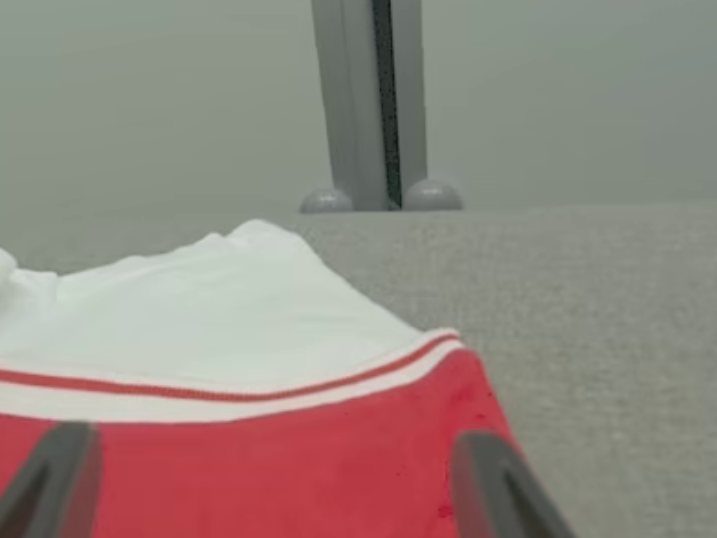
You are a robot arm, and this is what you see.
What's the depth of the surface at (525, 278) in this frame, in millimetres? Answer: 261 millimetres
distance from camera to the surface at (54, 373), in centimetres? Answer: 21.0 centimetres
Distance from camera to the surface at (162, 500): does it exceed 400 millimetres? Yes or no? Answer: No
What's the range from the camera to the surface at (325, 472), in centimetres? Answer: 17.6 centimetres
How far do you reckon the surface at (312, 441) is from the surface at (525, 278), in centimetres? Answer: 10.1 centimetres
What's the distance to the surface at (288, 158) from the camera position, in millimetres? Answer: 619 millimetres
